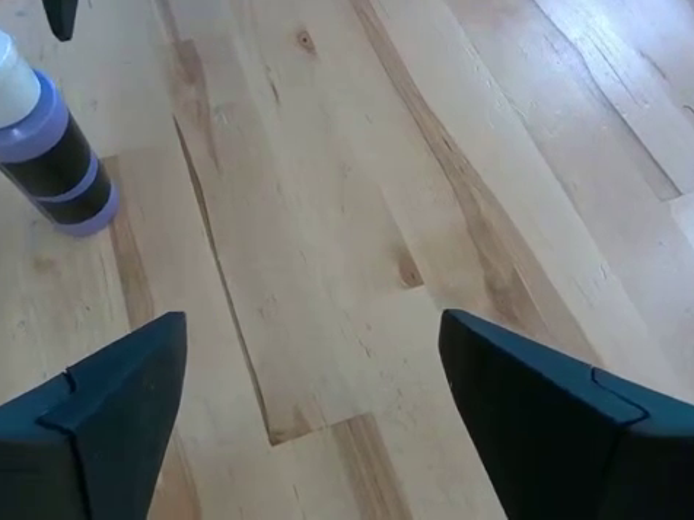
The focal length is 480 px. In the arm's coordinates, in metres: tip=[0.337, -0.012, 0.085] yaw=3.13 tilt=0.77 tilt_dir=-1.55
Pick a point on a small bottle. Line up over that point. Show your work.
Small bottle: pixel (15, 120)
Going straight down, the gripper lands at: (313, 393)
Error right in the picture ≈ -0.096 m
Error up in the picture ≈ 0.074 m
Picture right, in the arm's axes = (cos(yaw), sin(yaw)) = (cos(3.13), sin(3.13)) = (-1.000, 0.012)
Picture up, in the arm's axes = (-sin(yaw), cos(yaw)) = (-0.012, -1.000)
Move = error right * picture right + error up * picture up = -0.096 * (-1.000, 0.012) + 0.074 * (-0.012, -1.000) = (0.095, -0.075) m
Goal = tip + move = (0.337, -0.012) + (0.095, -0.075) = (0.432, -0.087) m
Length of the move = sqrt(0.095^2 + (-0.075)^2) = 0.121 m
Lined up to begin with (within 0.02 m)? 0.121 >= 0.02, so no
